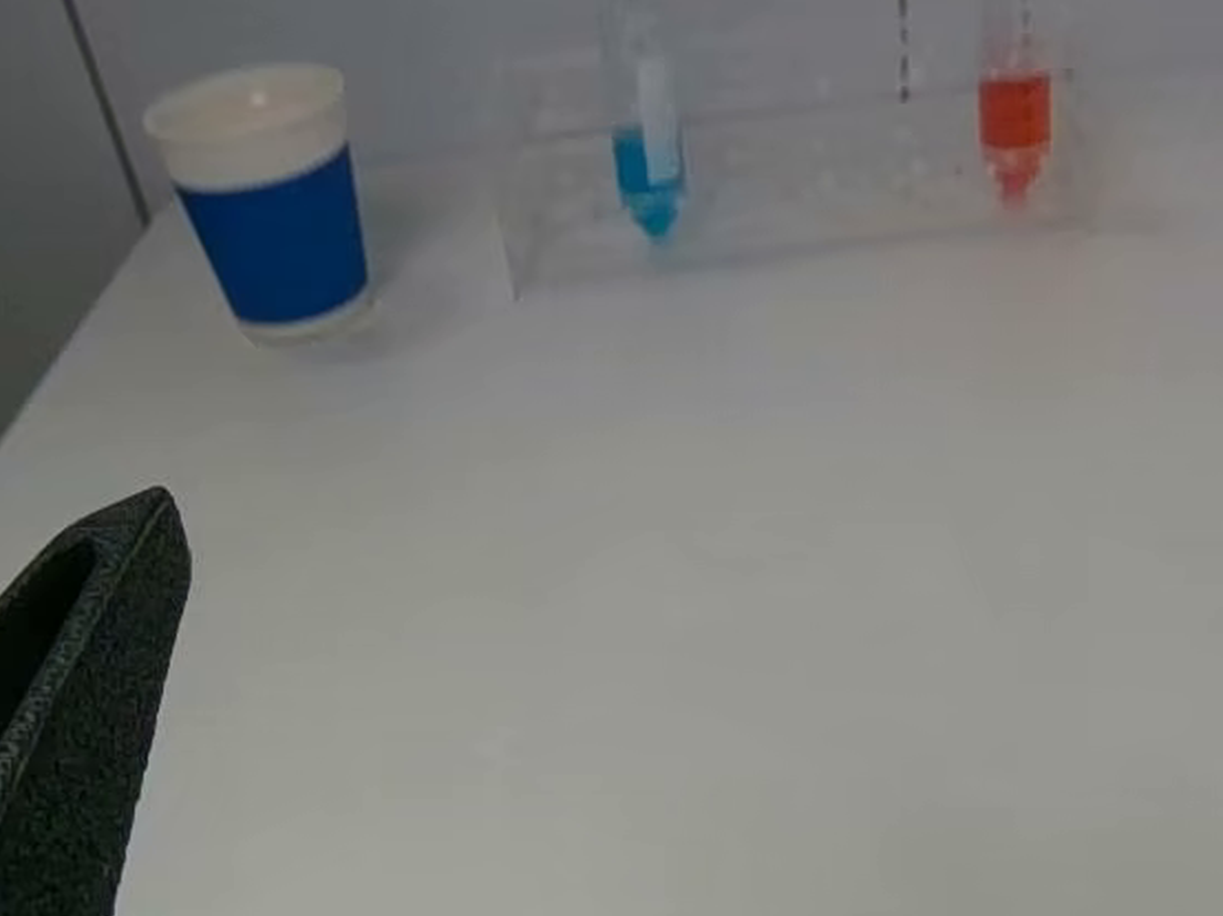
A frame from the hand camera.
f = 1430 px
Give an estimate of the overall length of the cup at pixel (248, 131).
~0.116 meters
Measure the width of the cup at pixel (248, 131) from the image.
~0.064 meters
How far is the cup at pixel (248, 131) from where the picture was taken?
~0.531 meters
